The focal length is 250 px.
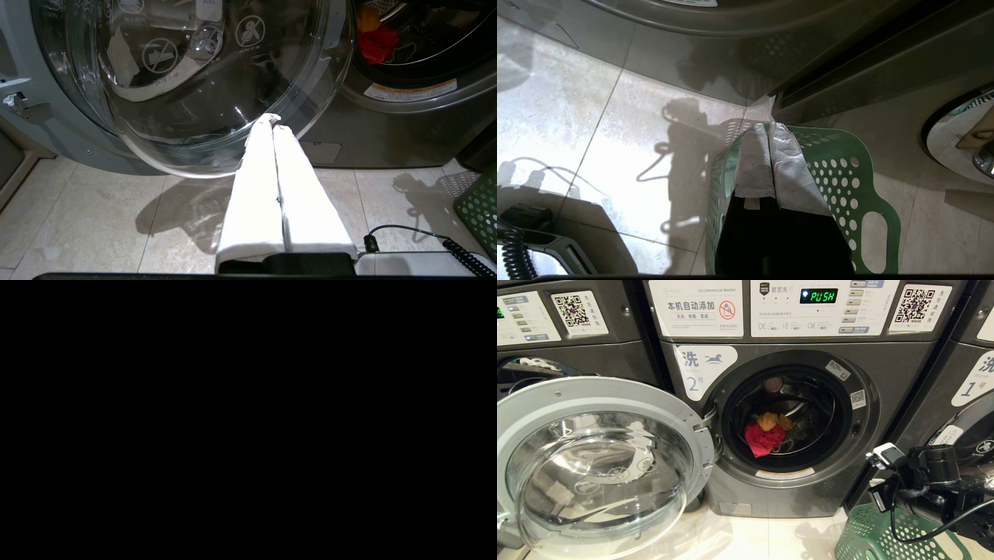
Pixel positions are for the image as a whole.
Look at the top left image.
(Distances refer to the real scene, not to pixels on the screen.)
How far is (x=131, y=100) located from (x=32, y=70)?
11.3cm

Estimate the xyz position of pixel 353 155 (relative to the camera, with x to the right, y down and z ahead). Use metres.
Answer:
(0.342, 0.049, 0.833)

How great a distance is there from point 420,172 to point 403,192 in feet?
0.405

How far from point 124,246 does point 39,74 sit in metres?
0.594

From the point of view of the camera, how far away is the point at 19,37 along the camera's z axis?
0.256 metres

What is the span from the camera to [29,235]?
2.459 feet

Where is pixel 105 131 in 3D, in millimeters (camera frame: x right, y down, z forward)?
(-202, -13, 357)

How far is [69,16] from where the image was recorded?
0.256m

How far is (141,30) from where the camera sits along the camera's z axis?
1.082 ft

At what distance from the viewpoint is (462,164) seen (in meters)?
0.907

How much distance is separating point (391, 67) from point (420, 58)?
0.317 ft

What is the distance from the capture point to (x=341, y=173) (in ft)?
2.914

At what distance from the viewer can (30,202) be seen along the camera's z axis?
2.675ft

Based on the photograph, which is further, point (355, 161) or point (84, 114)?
point (355, 161)

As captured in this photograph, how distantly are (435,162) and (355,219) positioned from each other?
378 millimetres

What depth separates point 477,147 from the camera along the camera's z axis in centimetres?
84.3

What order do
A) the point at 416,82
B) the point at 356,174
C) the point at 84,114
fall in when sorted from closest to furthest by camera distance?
the point at 84,114
the point at 416,82
the point at 356,174

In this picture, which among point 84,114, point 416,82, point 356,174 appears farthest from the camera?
point 356,174

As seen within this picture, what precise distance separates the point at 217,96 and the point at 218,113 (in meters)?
0.030

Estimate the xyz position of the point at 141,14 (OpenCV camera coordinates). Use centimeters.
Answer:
(-13.6, -15.8, 32.0)

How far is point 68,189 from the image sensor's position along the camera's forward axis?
0.844 m

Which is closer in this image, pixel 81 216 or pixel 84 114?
pixel 84 114
